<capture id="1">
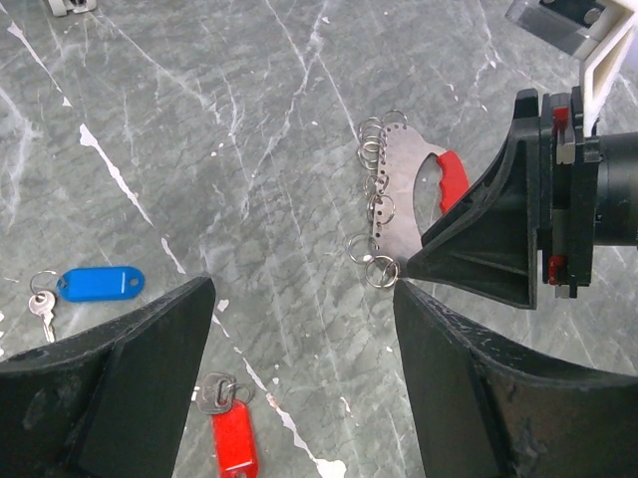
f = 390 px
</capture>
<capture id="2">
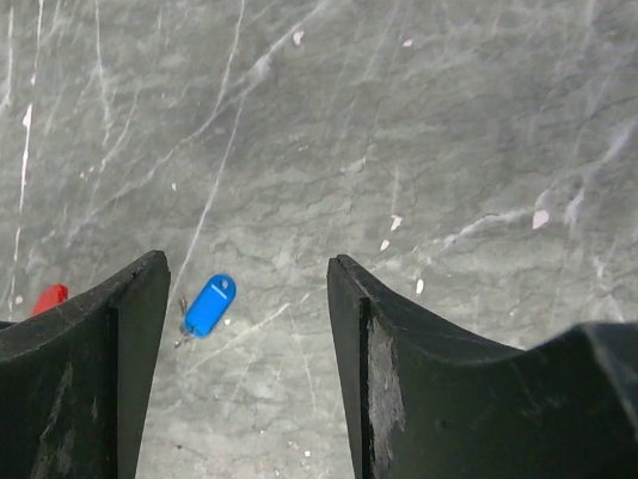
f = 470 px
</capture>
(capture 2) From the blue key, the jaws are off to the right as seen in the photo.
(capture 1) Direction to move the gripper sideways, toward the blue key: left.
